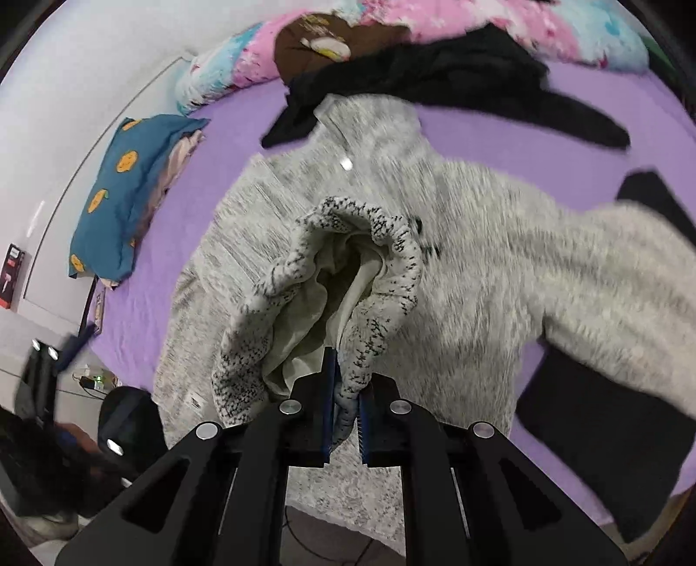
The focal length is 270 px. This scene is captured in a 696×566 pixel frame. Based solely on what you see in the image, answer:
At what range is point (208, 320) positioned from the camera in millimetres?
381

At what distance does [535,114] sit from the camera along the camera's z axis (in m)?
0.30

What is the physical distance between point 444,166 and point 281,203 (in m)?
0.23

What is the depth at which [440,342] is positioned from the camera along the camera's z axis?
0.820ft

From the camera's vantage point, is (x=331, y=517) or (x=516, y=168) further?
(x=516, y=168)

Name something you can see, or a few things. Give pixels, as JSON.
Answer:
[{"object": "sleeve cuff", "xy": [348, 279]}]

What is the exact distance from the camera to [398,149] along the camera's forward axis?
1.007ft

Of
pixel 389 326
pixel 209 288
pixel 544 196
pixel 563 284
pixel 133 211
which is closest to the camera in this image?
pixel 389 326

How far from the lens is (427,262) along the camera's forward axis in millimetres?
288

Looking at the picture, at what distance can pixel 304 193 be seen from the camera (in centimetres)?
37.3

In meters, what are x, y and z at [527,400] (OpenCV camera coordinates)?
(0.176, 0.104, 0.201)

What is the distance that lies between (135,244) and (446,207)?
2.596 feet

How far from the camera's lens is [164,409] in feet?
1.19

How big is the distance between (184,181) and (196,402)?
63.7 centimetres

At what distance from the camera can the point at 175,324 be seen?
1.319 feet

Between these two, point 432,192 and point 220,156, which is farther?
point 220,156

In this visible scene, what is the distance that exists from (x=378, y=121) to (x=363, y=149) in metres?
0.05

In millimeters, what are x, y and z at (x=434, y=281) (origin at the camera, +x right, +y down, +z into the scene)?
(95, -11, 276)
